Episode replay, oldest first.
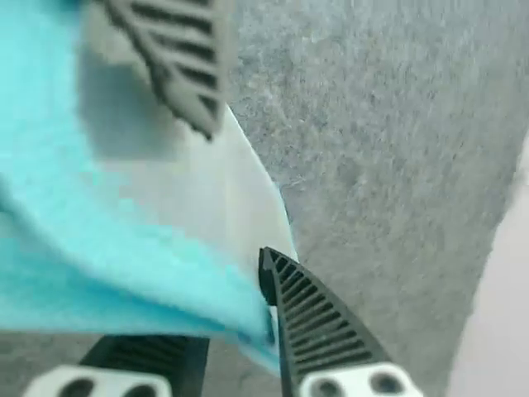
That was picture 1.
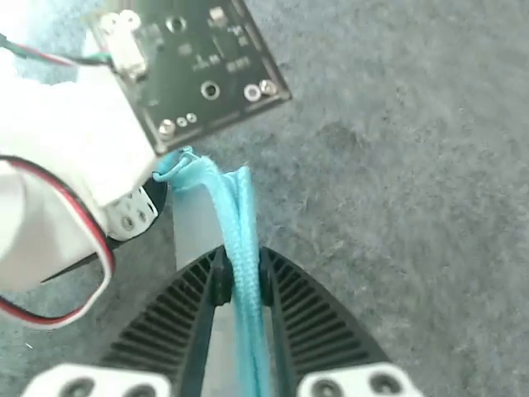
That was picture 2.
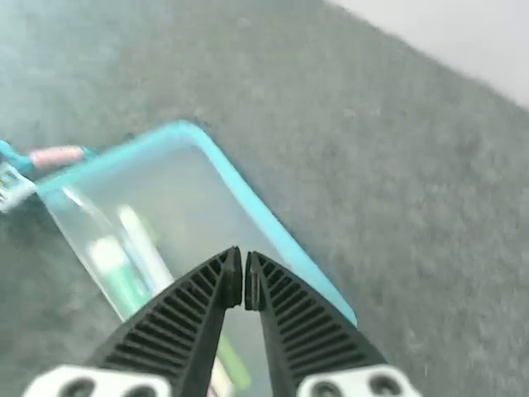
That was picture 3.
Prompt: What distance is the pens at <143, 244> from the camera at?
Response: 26.4 cm.

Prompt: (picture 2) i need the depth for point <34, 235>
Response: 11.4 cm.

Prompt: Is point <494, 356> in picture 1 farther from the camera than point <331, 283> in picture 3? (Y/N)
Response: Y.

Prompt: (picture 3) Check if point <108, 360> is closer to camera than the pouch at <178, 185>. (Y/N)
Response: Y.

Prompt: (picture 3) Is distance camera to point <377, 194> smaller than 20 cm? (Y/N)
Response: N.

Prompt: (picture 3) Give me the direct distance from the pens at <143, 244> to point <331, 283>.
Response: 14.0 cm.

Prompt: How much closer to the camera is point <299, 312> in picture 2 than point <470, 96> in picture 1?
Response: 25.2 cm.

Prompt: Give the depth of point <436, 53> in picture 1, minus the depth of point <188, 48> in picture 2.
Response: 22.7 cm.

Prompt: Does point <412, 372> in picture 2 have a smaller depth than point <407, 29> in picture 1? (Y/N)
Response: Y.

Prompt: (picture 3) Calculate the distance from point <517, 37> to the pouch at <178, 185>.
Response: 34.9 cm.

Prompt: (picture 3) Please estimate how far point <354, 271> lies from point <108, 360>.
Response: 23.2 cm.

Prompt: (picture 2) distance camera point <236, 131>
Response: 24.6 cm.

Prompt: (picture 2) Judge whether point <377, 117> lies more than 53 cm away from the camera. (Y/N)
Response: N.

